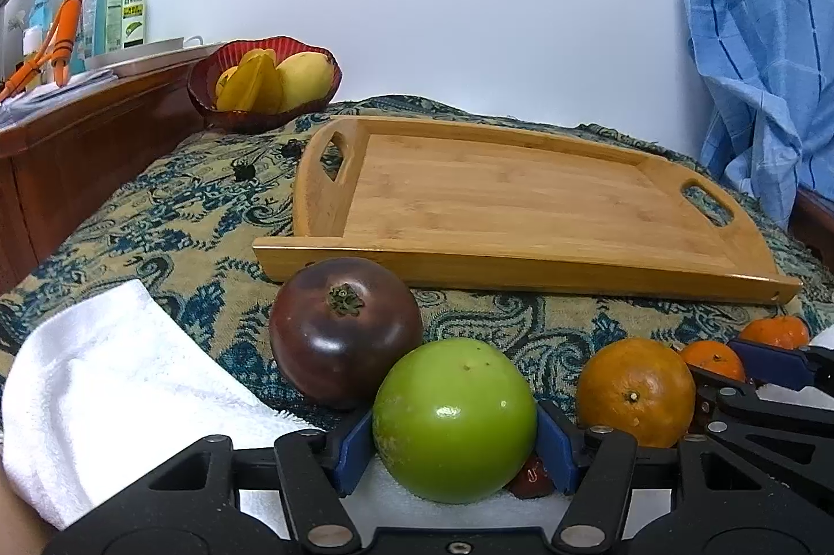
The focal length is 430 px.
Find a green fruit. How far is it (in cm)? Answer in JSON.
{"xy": [454, 420], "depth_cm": 12.1}
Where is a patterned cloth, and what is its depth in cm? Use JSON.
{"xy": [144, 244], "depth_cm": 24.3}
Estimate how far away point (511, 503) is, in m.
0.152
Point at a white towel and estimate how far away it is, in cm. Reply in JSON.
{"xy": [110, 383], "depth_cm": 14.3}
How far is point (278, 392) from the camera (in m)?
0.173
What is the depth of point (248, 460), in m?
0.090
